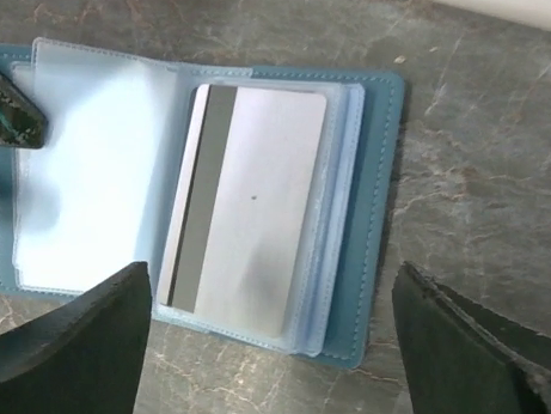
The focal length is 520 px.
Query: Which sits in front relative to the camera, the spot at pixel [331, 121] or the spot at pixel [189, 66]?
Result: The spot at pixel [331, 121] is closer to the camera.
Query: How far off is the spot at pixel [120, 109] from the spot at pixel [182, 232]?
Result: Roughly 5.2 cm in a straight line.
Query: Quick one: depth of the spot at pixel [182, 232]?
Result: Around 19.5 cm.
Query: Estimate the camera's range to the spot at pixel [451, 98].
Result: I'd estimate 17.7 cm.
